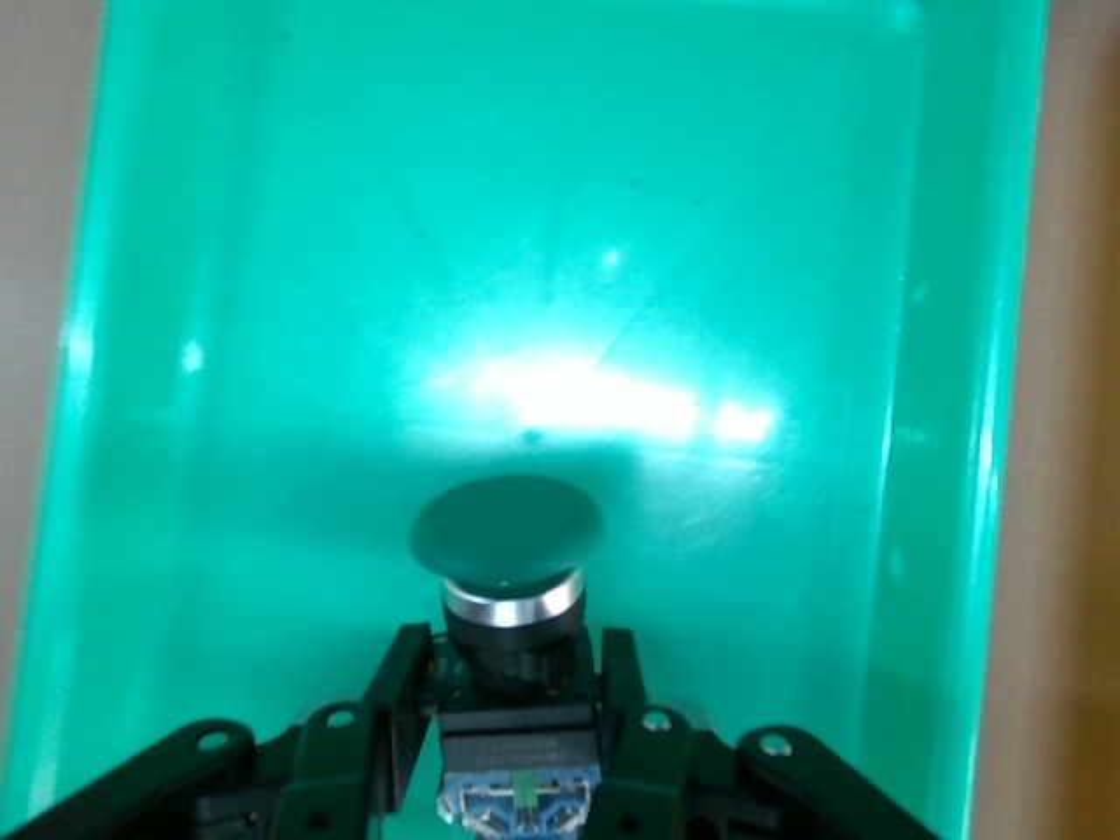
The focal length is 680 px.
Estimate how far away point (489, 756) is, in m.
0.132
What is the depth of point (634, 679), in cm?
13.3
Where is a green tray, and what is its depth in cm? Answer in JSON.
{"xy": [263, 263], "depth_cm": 20.3}
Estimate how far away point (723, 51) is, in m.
0.206
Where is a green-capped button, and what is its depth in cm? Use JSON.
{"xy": [508, 525], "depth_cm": 14.6}
